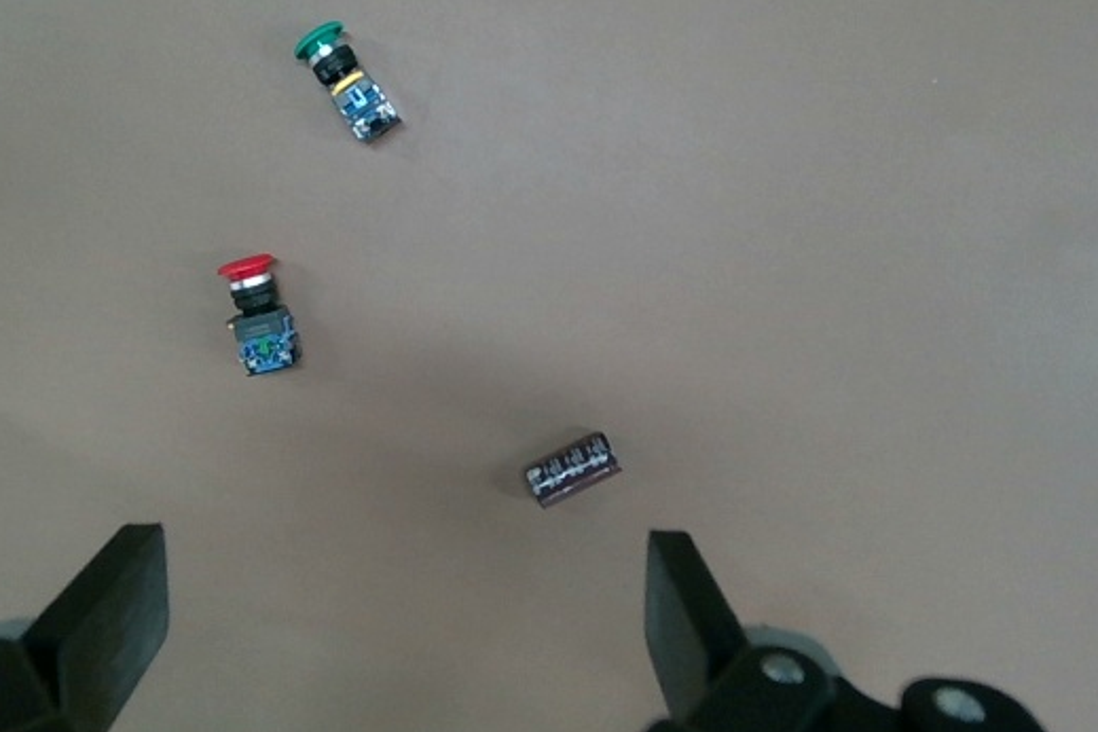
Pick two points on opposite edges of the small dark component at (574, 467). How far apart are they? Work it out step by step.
Physical size: about 6.1 cm
Endpoints: (530, 490), (609, 450)
Size in the image = sqrt((609 - 530)^2 + (490 - 450)^2) = 89 px
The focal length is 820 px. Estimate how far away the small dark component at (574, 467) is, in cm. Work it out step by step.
Depth = focal length * physical size / size in the image = 820 * 6.1 / 89 = 56.2 cm
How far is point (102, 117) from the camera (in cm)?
57.7
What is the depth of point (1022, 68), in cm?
55.8
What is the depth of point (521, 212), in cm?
57.3
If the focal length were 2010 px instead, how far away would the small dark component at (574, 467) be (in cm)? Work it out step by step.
Depth = focal length * physical size / size in the image = 2010 * 6.1 / 89 = 137.8 cm
